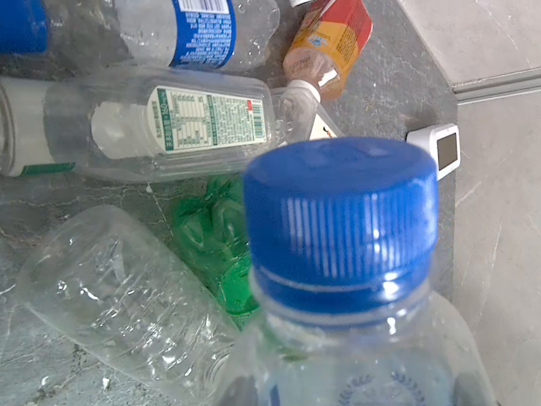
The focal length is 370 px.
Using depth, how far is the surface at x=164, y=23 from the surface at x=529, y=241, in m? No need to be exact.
Looks like 0.74 m.
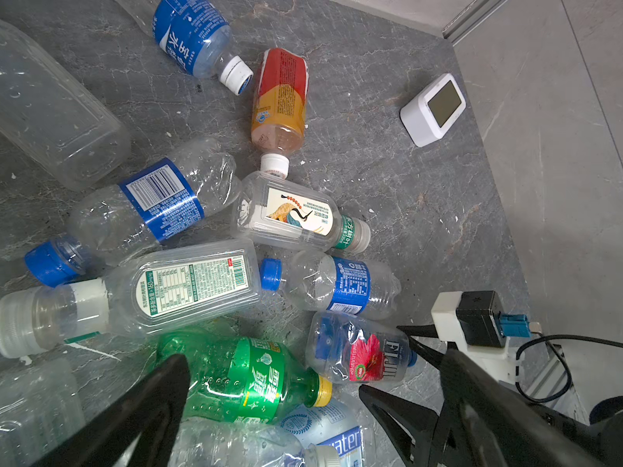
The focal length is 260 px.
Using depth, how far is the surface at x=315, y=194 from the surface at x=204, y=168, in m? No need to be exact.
Looks like 0.11 m.
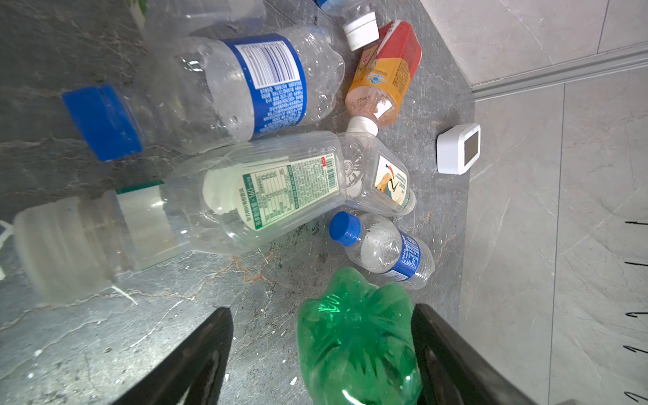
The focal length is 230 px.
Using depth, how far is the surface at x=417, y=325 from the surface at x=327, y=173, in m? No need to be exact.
Looks like 0.10 m.
